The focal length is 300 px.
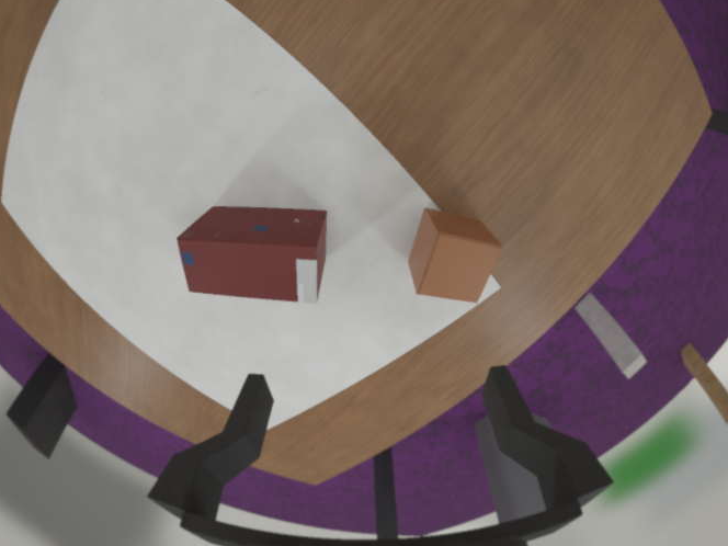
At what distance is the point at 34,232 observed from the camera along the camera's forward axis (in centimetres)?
18.2

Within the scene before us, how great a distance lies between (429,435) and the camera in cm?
171.3

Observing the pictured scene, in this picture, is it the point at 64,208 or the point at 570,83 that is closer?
the point at 570,83

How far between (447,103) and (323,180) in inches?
3.40

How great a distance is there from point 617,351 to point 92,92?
1489mm

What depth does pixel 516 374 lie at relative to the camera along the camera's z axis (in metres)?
1.41

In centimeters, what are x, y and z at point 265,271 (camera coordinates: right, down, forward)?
(-5.0, -0.1, 15.0)

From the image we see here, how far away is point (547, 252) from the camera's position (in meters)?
0.20

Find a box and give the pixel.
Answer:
(256, 252)

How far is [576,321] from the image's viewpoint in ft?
4.05

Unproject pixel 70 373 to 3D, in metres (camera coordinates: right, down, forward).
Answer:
(-2.371, 0.832, 1.554)

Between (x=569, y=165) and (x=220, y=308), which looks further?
(x=220, y=308)

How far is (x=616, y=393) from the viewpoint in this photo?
169.4cm

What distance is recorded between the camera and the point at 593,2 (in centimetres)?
10.1

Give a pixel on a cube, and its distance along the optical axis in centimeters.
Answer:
[452,257], 15.8 centimeters

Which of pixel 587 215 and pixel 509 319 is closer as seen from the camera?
pixel 587 215

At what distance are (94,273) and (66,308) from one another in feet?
0.35

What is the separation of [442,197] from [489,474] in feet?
5.83

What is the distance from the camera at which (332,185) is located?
17.7 centimetres
